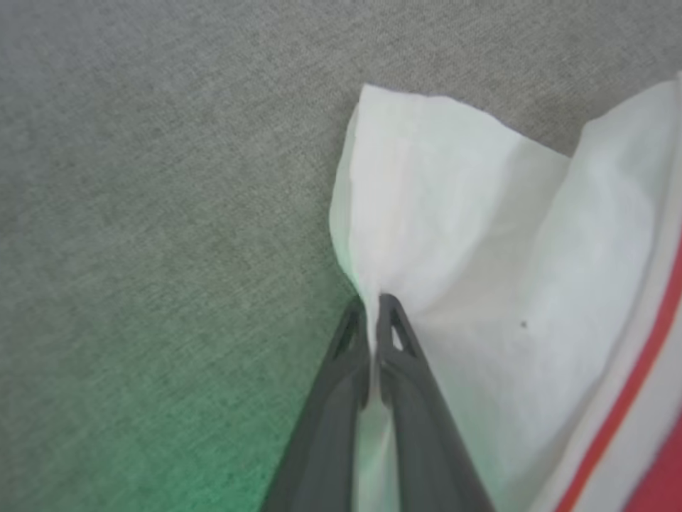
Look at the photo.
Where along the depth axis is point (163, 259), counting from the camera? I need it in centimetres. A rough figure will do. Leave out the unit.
10
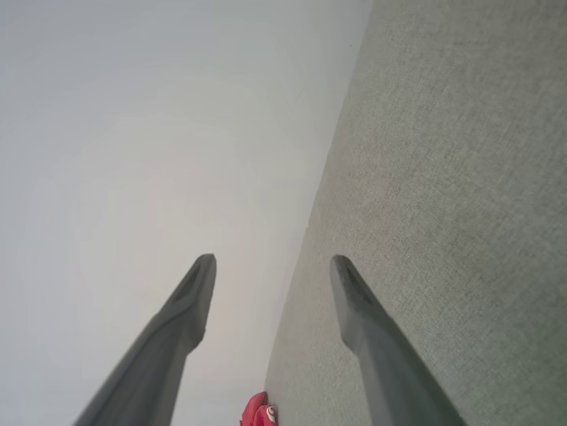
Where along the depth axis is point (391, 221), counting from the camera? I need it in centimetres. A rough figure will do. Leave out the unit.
21
